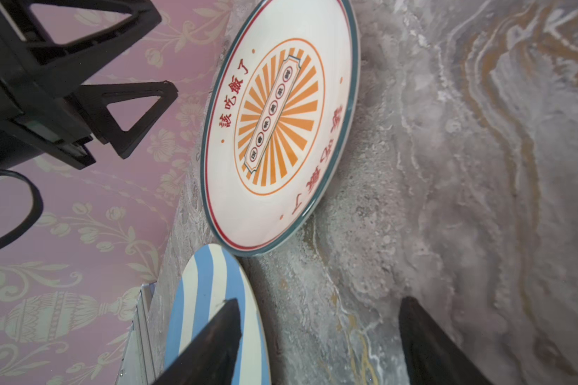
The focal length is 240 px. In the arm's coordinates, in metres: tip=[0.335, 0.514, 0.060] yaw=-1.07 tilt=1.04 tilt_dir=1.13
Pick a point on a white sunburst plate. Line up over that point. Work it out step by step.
White sunburst plate: pixel (284, 93)
Where the gripper would land: (371, 299)
Gap right in the image ≈ -0.064 m
Gap up in the image ≈ 0.141 m
Image right, in the arm's axes = (cos(yaw), sin(yaw)) = (cos(-1.07), sin(-1.07)) = (0.480, -0.877)
Image up, in the arm's axes = (-sin(yaw), cos(yaw)) = (0.877, 0.480)
Move = gap right × image right + gap up × image up = -0.064 × (0.480, -0.877) + 0.141 × (0.877, 0.480) = (0.093, 0.124) m
New position = tip + move = (0.335, 0.514) + (0.093, 0.124) = (0.428, 0.638) m
Length of the move = √(0.093² + 0.124²) = 0.155 m
Lined up already (within 0.02 m)? 0.155 ≥ 0.02, so no
